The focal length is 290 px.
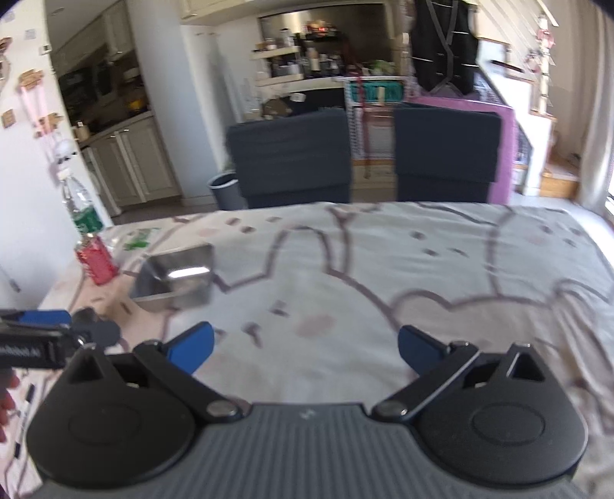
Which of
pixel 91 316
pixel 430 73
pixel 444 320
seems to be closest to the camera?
pixel 444 320

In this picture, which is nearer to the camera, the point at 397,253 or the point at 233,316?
the point at 233,316

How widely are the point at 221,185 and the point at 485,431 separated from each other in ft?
7.621

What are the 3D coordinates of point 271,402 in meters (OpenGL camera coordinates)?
(-0.039, -0.155, -0.285)

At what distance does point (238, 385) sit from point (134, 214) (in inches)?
108.39

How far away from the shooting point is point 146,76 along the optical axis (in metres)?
1.597

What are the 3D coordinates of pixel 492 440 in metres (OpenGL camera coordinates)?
(0.038, -0.036, -0.040)

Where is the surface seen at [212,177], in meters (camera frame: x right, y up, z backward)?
(-0.778, 0.683, -2.190)

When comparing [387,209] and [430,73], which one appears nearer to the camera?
[387,209]

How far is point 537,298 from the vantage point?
0.313 meters

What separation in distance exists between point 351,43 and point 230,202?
159.5cm

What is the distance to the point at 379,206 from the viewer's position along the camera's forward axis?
0.531 m

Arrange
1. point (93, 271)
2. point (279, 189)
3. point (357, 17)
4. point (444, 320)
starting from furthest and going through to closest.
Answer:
point (357, 17)
point (279, 189)
point (93, 271)
point (444, 320)

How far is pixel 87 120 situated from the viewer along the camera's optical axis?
2.163m

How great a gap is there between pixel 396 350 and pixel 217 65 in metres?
2.503

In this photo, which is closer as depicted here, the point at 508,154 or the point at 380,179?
the point at 508,154

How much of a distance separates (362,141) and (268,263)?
169.3cm

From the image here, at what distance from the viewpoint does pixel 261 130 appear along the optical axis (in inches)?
32.26

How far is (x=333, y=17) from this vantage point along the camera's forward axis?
5.217ft

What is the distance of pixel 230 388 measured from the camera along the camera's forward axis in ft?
0.989

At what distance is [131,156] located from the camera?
2.132 metres

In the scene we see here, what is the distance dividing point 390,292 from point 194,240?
15.26 inches

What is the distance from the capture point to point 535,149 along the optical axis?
1.570m
